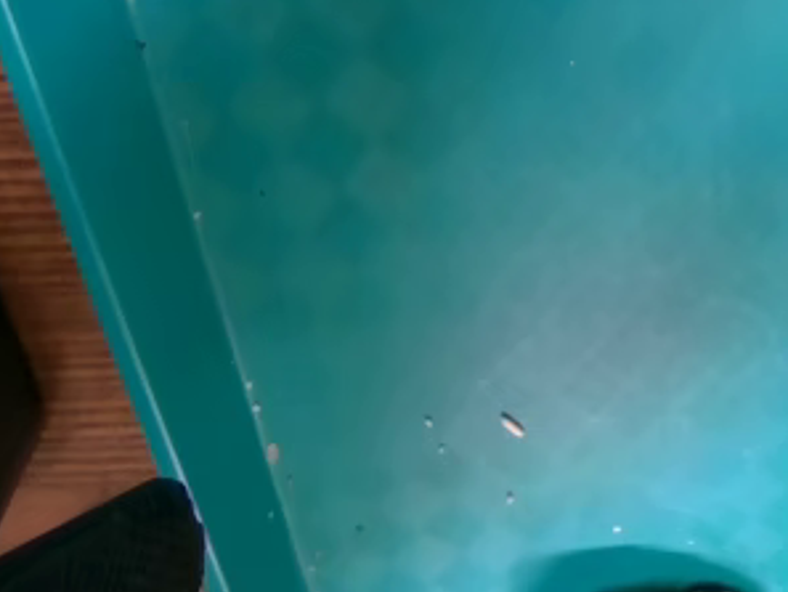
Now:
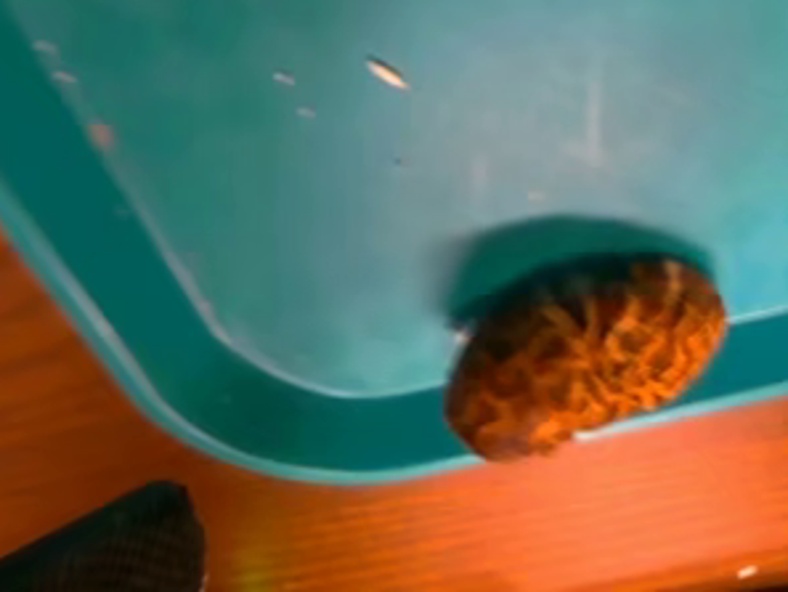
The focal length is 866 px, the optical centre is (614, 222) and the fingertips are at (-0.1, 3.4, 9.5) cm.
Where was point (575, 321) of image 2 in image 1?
out of view
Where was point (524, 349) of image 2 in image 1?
out of view
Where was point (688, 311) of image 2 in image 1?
out of view
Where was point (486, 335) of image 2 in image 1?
out of view
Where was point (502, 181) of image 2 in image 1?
[591, 515]
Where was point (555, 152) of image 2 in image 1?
[639, 495]
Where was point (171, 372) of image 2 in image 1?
out of view
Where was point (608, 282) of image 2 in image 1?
out of view
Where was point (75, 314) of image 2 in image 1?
out of view
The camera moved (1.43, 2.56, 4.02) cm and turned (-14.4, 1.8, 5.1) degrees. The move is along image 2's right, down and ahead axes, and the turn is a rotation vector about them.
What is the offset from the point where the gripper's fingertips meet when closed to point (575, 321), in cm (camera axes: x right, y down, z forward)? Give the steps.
In image 1: out of view, so can't triangulate
Depth by eye ~ 17.9 cm
Right of the camera = (x - centre x) * depth / focal length = (575 - 614) * 17.9 / 866 = -0.8 cm
Down from the camera = (y - centre y) * depth / focal length = (321 - 222) * 17.9 / 866 = 2.0 cm
Offset = (right, down, depth) - fingertips = (-0.8, 2.0, 17.9) - (-0.1, 3.4, 9.5) = (-0.7, -1.4, 8.4) cm
If I closed now, would that point be between the fingertips? no
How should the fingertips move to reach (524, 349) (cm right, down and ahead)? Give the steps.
In image 1: out of view, so can't triangulate
Depth by eye ~ 17.7 cm
Right of the camera = (x - centre x) * depth / focal length = (524 - 614) * 17.7 / 866 = -1.8 cm
Down from the camera = (y - centre y) * depth / focal length = (349 - 222) * 17.7 / 866 = 2.6 cm
Offset = (right, down, depth) - fingertips = (-1.8, 2.6, 17.7) - (-0.1, 3.4, 9.5) = (-1.7, -0.8, 8.2) cm
If I closed now, would that point be between the fingertips? no
